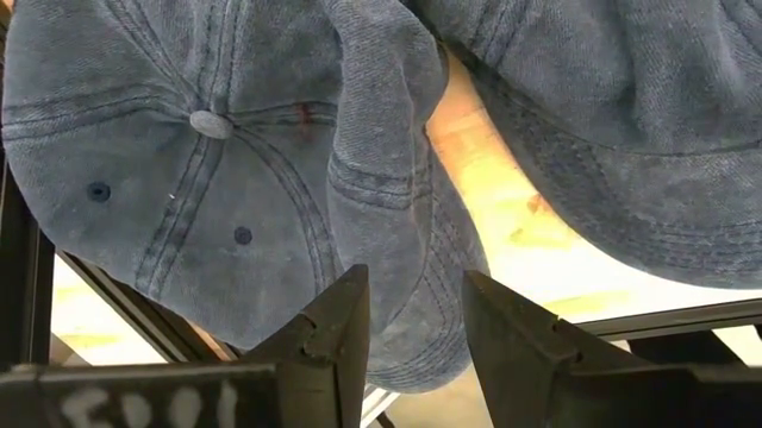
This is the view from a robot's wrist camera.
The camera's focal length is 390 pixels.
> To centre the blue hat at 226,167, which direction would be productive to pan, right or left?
left
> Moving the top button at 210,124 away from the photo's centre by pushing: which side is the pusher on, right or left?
right
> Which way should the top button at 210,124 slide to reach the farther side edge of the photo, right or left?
right
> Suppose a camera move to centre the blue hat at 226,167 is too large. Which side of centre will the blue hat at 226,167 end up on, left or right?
right
